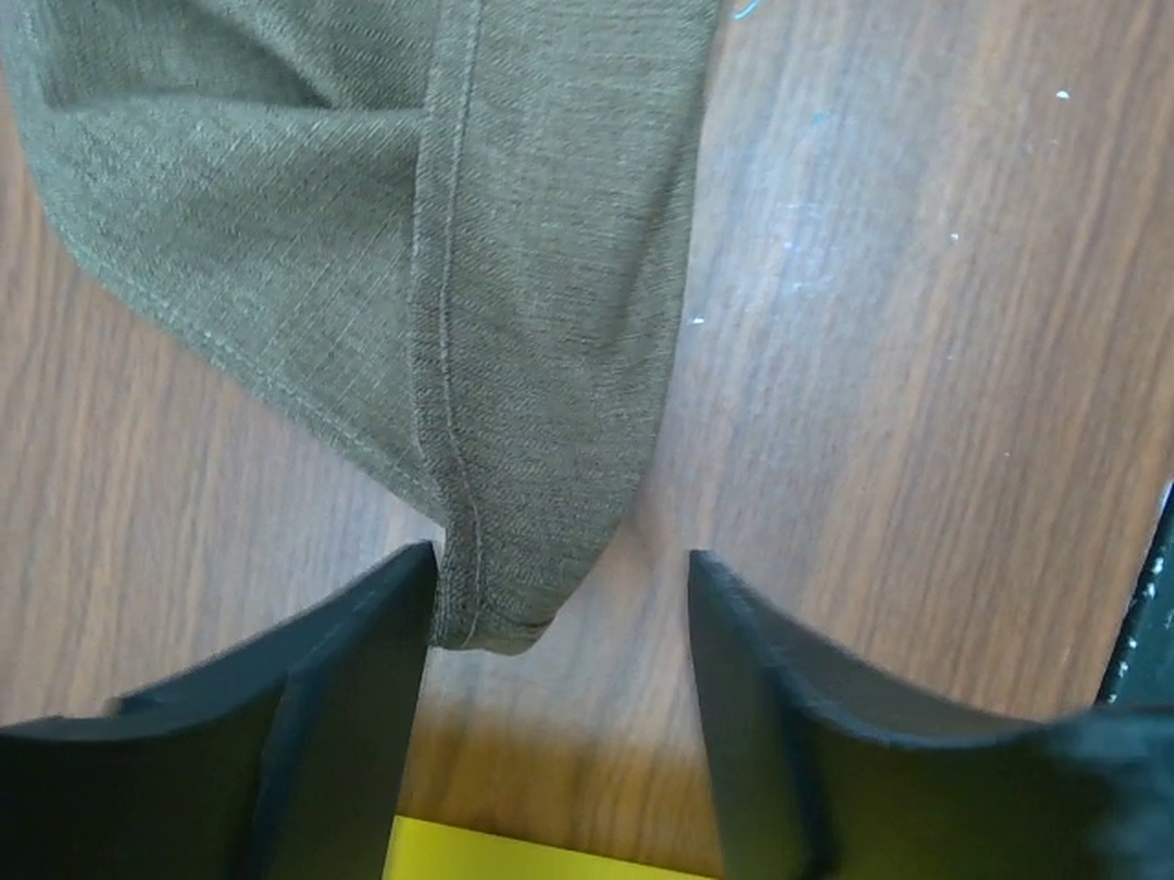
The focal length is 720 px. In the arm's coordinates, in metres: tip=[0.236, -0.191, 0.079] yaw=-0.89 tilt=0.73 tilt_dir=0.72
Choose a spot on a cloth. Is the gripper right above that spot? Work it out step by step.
Cloth: at (409, 211)
Spot straight below the gripper: (571, 519)
Error right in the image ≈ -0.045 m
Error up in the image ≈ 0.081 m
Image right, in the arm's axes = (cos(yaw), sin(yaw)) = (cos(-0.89), sin(-0.89)) = (0.629, -0.777)
Image up, in the arm's axes = (-sin(yaw), cos(yaw)) = (0.777, 0.629)
Move = error right × image right + error up × image up = -0.045 × (0.629, -0.777) + 0.081 × (0.777, 0.629) = (0.035, 0.086) m
Goal = tip + move = (0.236, -0.191) + (0.035, 0.086) = (0.271, -0.105) m
Length of the move = √(0.035² + 0.086²) = 0.093 m
Lined up (within 0.02 m)? 0.093 ≥ 0.02, so no
